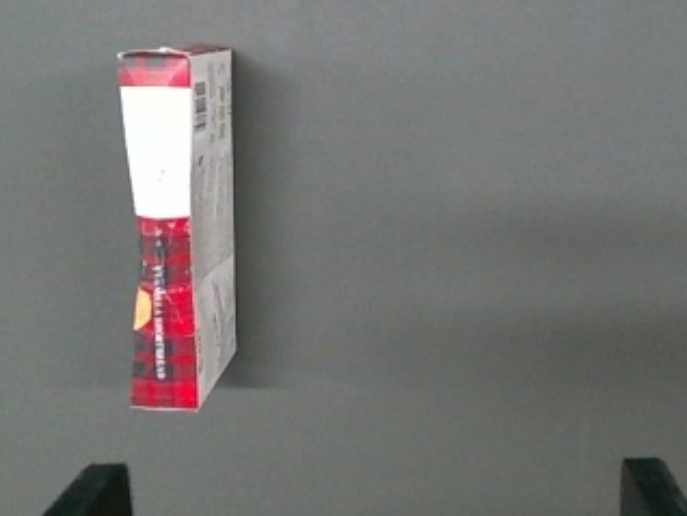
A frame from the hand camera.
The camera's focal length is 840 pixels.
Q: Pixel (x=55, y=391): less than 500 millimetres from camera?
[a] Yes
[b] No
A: b
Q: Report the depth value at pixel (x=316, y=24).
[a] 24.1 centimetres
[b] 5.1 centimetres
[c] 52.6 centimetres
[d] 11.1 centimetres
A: c
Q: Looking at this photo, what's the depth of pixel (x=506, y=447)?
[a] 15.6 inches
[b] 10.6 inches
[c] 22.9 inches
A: c
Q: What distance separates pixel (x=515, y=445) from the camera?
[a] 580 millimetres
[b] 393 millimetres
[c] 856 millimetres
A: a
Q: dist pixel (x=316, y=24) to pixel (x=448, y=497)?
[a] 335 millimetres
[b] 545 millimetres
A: a
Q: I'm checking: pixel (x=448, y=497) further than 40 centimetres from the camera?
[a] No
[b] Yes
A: b
